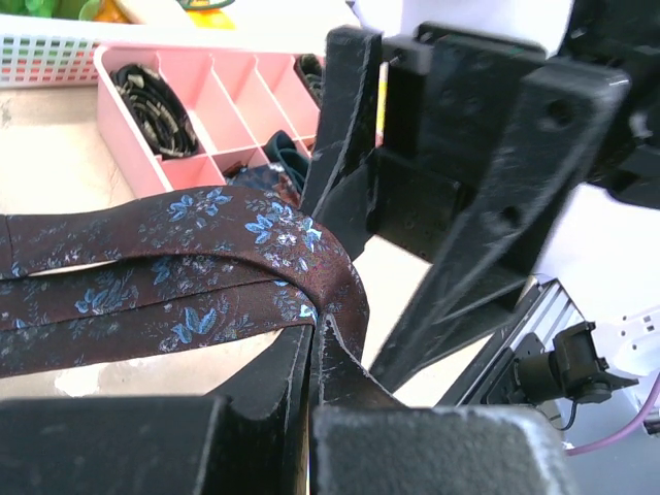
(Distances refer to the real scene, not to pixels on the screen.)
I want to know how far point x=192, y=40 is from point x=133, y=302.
Around 0.354 metres
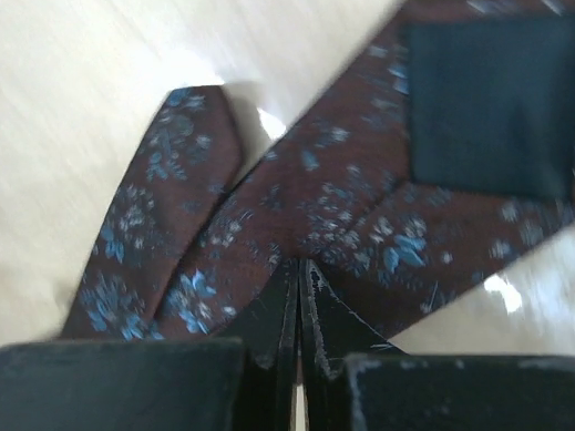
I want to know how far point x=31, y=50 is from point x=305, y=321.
Around 0.139 metres
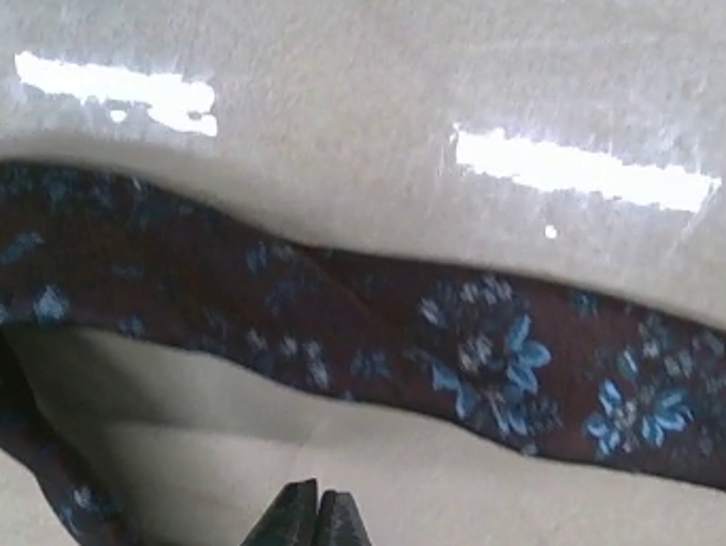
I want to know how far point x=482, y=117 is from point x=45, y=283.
Around 0.070 metres
